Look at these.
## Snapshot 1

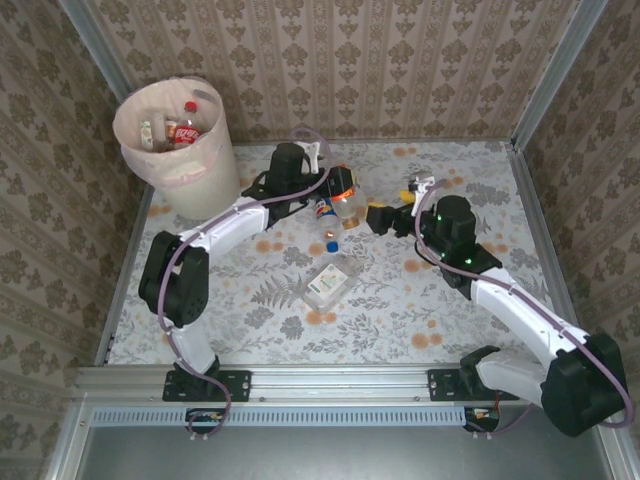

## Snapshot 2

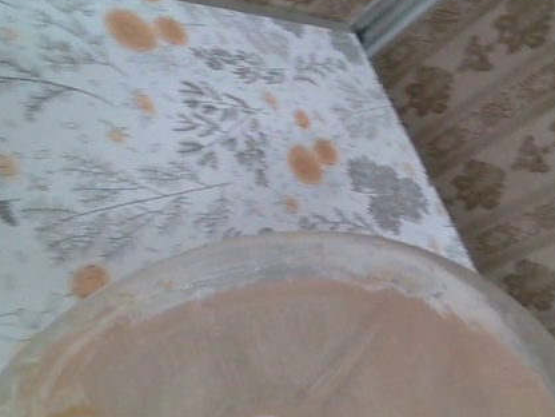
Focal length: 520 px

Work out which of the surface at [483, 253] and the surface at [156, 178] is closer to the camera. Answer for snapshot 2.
The surface at [156, 178] sits closer.
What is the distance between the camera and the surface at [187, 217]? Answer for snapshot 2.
Maybe 36.3 centimetres.
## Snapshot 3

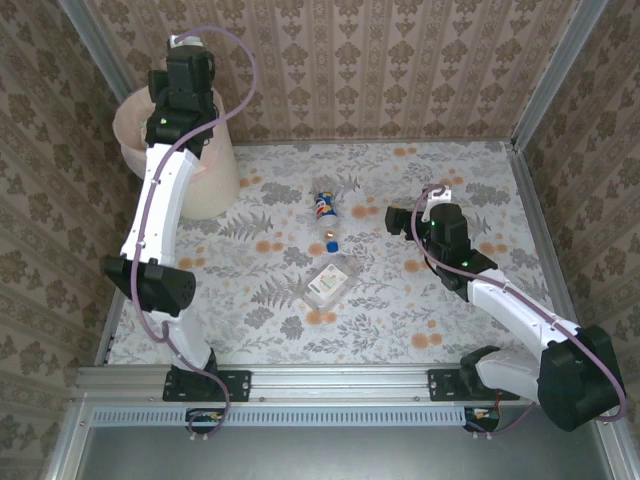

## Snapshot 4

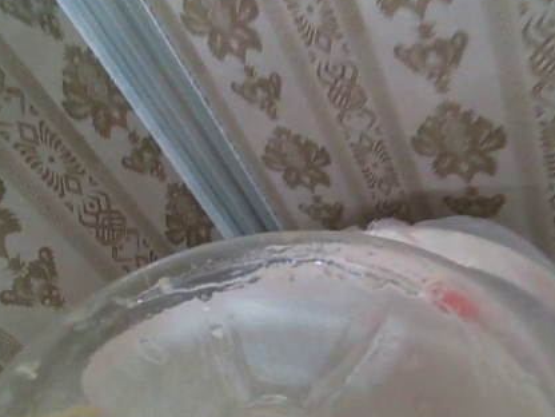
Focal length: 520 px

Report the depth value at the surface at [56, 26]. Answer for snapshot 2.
About 36.5 centimetres from the camera.
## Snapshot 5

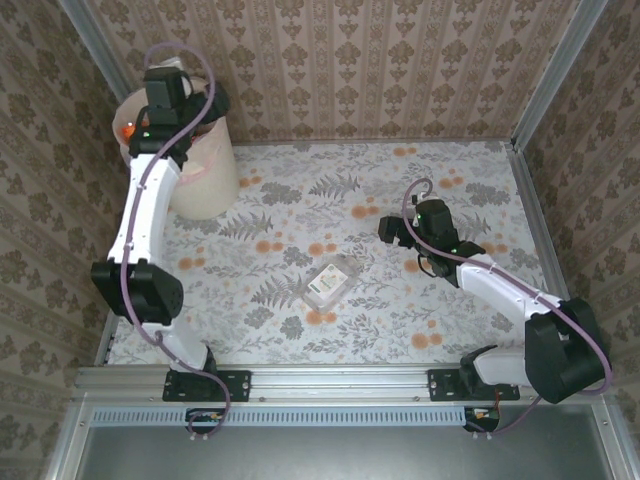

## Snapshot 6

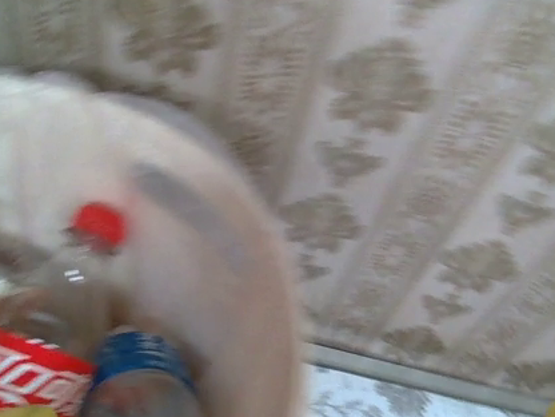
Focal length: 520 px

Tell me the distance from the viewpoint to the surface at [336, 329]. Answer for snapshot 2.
That's 10.6 centimetres.
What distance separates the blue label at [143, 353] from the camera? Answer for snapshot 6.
The camera is 30.4 centimetres from the blue label at [143, 353].
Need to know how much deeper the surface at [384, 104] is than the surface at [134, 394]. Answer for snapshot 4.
Just about 28.9 centimetres.
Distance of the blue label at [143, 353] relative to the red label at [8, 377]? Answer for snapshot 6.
approx 8.1 centimetres
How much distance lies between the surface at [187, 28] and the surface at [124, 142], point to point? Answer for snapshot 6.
Somewhere around 10.0 centimetres.
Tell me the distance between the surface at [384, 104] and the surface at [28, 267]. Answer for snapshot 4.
Straight line: 27.5 centimetres.
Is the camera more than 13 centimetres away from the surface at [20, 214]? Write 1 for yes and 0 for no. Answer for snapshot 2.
1
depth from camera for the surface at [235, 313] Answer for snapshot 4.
10.8 centimetres, roughly.
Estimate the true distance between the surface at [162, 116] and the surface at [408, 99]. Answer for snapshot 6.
They're about 16.5 centimetres apart.
